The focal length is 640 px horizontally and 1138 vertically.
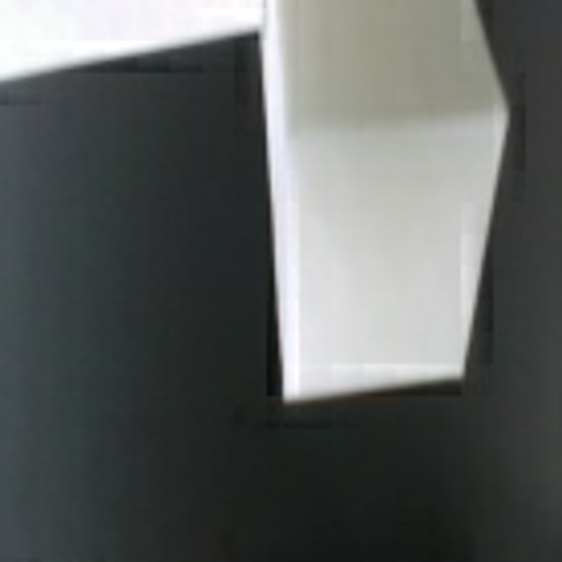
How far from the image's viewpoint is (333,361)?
0.099 metres

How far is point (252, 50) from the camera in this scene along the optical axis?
9.53 inches

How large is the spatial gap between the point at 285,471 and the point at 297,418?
27mm

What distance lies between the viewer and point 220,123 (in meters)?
0.256

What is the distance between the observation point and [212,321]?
0.997 ft

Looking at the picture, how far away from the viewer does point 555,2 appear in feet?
0.778

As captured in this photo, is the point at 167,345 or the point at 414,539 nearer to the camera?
the point at 167,345

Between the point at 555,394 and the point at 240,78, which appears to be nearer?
the point at 240,78

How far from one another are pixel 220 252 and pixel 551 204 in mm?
150

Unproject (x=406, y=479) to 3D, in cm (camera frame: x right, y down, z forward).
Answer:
(7.3, 6.5, 36.6)

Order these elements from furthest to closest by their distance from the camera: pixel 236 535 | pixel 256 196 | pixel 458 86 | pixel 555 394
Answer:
pixel 236 535
pixel 555 394
pixel 256 196
pixel 458 86

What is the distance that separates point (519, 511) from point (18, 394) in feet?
0.939

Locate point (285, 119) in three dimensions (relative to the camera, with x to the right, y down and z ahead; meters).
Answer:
(0.001, -0.012, 0.086)

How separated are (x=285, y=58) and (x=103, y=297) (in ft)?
0.726

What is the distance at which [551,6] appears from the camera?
23.7cm

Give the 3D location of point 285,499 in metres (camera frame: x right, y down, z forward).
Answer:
(0.002, 0.071, 0.368)

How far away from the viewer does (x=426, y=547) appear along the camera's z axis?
40.0 centimetres

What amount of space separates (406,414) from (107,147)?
173mm

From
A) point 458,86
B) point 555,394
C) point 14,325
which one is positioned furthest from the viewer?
point 555,394

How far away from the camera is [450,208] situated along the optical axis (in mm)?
88

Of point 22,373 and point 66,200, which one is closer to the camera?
point 66,200

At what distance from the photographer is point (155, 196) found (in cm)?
27.0

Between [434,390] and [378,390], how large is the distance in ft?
0.101
